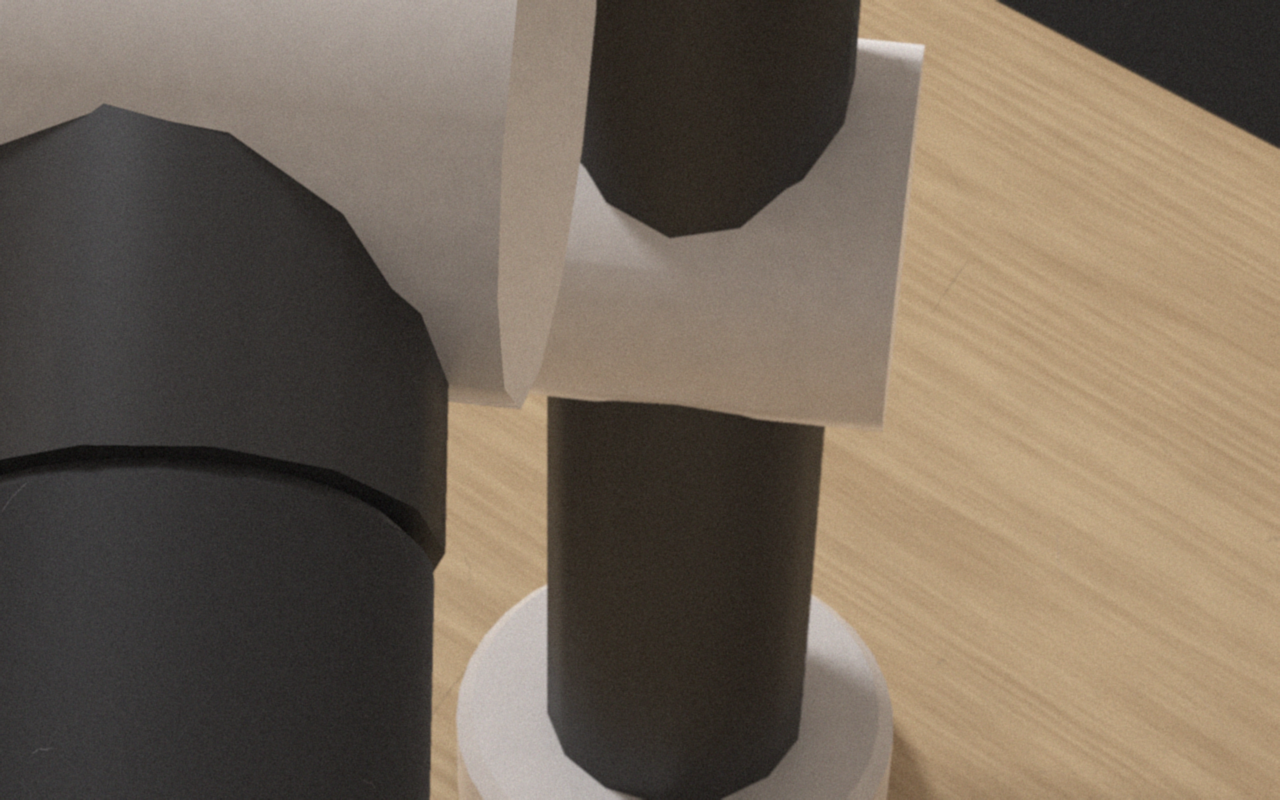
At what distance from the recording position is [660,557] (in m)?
0.774

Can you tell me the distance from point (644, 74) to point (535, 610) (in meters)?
0.242

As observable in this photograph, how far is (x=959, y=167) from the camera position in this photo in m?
1.066

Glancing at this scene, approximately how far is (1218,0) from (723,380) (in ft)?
5.400

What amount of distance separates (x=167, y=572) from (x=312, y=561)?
0.017 m

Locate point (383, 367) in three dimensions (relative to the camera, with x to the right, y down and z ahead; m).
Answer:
(-0.030, -0.004, 0.394)

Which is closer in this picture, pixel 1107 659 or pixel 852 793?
pixel 852 793

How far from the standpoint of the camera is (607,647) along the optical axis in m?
0.803

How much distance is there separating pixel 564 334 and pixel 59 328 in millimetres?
337

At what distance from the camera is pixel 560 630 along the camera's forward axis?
0.819m

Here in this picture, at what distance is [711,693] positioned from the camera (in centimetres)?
80.8

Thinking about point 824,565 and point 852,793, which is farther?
point 824,565

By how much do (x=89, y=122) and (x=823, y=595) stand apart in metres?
0.562

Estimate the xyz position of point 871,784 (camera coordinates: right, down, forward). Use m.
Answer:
(0.058, 0.096, 0.845)

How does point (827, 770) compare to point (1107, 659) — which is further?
point (1107, 659)

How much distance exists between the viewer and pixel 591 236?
70.5 cm

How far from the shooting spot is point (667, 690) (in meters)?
0.806

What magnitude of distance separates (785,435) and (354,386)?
0.375m

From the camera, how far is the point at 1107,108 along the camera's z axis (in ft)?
3.572

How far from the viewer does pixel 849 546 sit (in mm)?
948

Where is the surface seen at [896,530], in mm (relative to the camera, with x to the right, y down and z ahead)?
(72, 37, 953)
